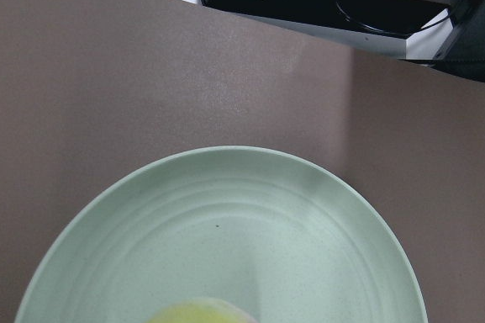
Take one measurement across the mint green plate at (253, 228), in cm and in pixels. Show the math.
Physical span ≈ 20.2 cm
Opposite edges: (48, 252), (403, 252)
Span in pixels = 403 − 48 = 355 px
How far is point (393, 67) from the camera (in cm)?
30.1
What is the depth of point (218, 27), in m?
0.273
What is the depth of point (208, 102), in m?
0.261
